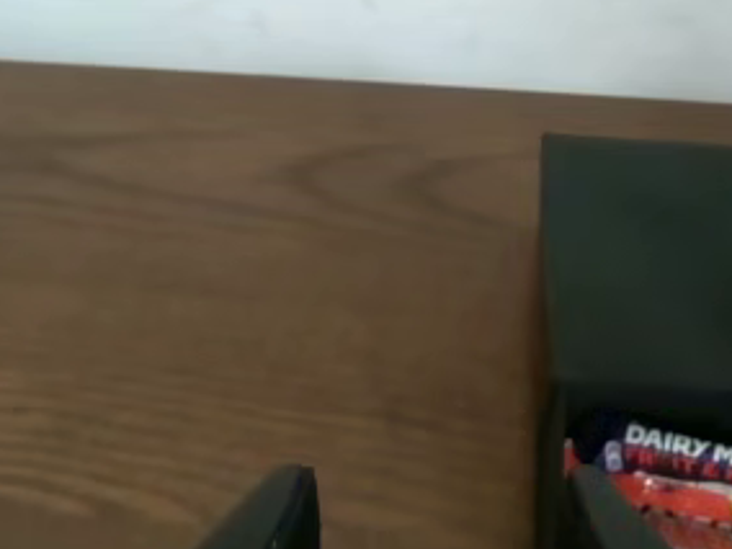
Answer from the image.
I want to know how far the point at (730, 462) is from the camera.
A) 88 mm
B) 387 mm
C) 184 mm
B

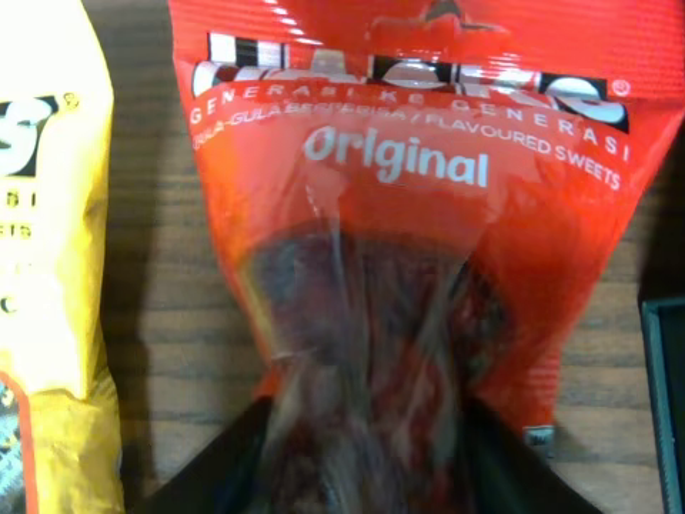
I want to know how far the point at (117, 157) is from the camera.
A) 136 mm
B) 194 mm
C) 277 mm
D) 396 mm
A

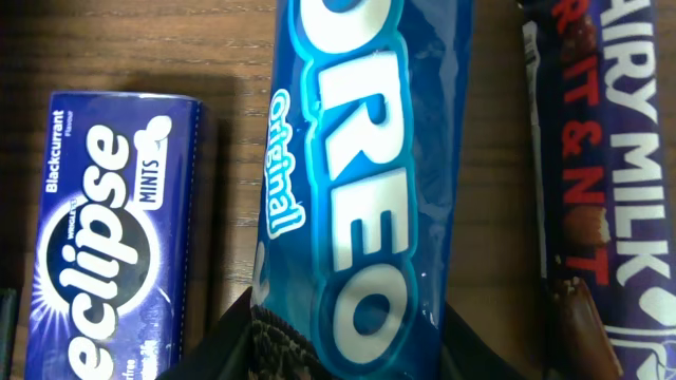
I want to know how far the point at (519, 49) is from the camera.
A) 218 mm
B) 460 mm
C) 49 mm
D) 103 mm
D

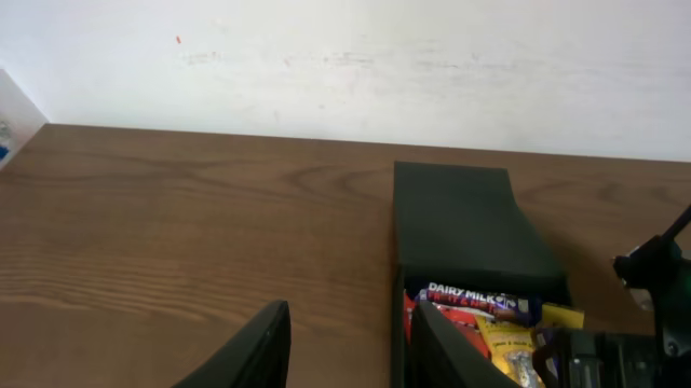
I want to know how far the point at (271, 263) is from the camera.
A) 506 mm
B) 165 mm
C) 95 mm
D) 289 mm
A

